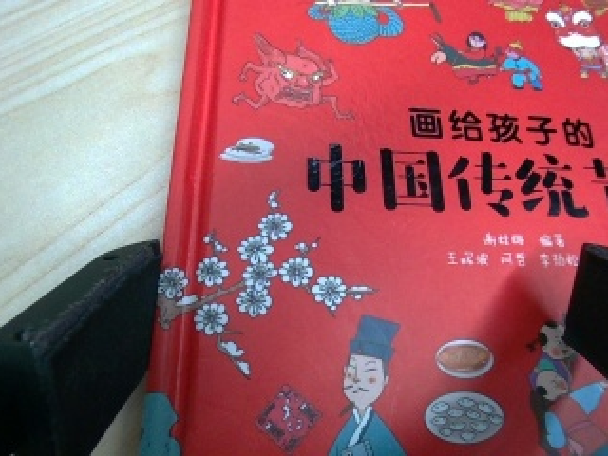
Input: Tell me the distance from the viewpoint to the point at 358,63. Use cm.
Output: The distance from the camera to the point at 358,63 is 10.5 cm.
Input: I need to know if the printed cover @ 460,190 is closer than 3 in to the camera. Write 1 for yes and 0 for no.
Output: 0
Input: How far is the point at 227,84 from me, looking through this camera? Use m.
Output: The camera is separated from the point at 227,84 by 0.103 m.
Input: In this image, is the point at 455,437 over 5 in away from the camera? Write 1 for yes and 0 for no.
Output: 0
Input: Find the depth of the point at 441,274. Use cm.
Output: Relative to the camera, the point at 441,274 sits at a depth of 9.0 cm.
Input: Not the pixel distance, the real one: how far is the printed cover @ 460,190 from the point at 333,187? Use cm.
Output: Measured point to point, the printed cover @ 460,190 and the point at 333,187 are 3.0 cm apart.
